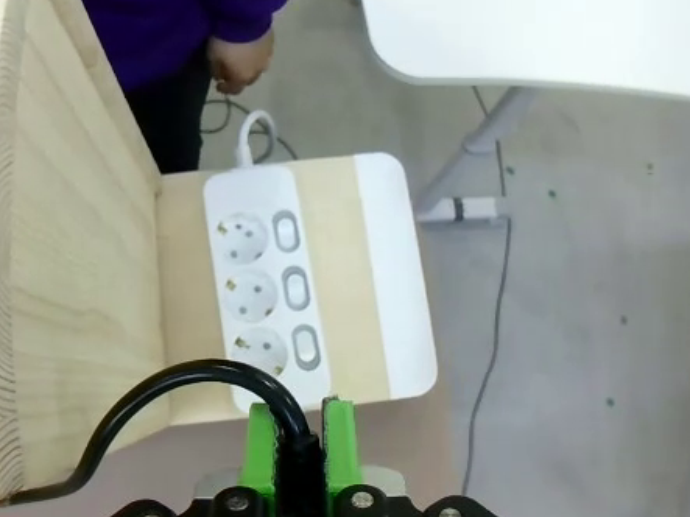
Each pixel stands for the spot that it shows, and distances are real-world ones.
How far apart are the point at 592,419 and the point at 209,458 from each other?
51.32 inches

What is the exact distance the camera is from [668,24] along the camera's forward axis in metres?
0.651

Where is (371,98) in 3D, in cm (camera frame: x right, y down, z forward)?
(7.9, -44.4, 153.2)

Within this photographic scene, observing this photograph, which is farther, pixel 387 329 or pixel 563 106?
pixel 563 106

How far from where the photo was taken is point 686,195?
1645mm

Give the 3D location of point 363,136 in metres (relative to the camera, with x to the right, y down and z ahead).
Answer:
(0.054, -0.330, 1.501)

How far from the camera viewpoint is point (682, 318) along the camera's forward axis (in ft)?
5.052

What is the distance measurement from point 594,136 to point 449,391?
0.912 metres

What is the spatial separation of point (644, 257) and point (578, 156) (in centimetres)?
36.5

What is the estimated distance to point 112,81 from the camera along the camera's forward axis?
27.7 cm

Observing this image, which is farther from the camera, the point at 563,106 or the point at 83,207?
the point at 563,106

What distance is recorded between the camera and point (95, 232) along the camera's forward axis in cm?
24.4

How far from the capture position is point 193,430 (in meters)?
0.443

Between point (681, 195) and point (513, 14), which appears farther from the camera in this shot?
point (681, 195)

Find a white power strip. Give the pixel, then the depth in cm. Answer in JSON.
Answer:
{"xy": [264, 274], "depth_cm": 39.1}

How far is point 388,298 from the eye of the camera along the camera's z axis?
0.440 meters

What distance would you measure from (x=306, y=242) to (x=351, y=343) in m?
0.087

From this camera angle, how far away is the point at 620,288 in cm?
152.5
